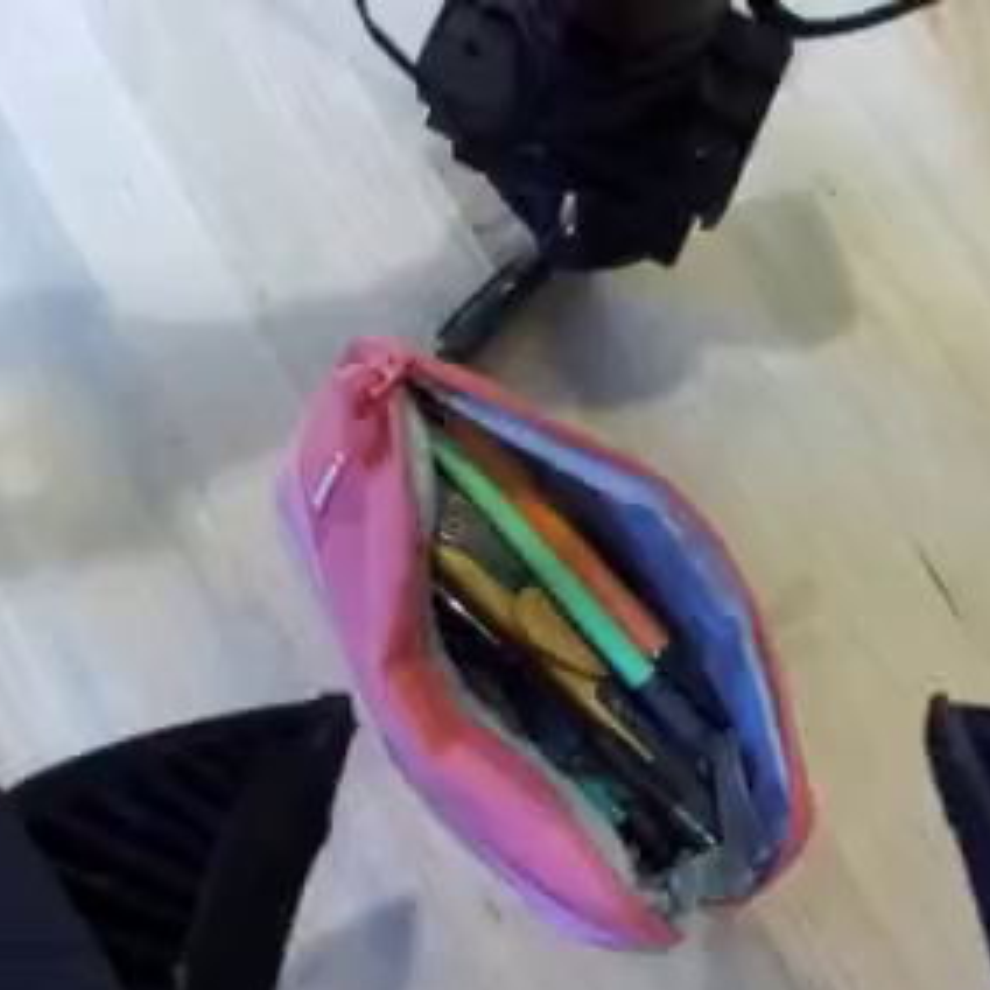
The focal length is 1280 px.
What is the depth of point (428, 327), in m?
0.492
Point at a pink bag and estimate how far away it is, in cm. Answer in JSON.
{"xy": [358, 495], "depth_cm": 40.2}
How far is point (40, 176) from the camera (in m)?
0.479
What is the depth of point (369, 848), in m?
0.439
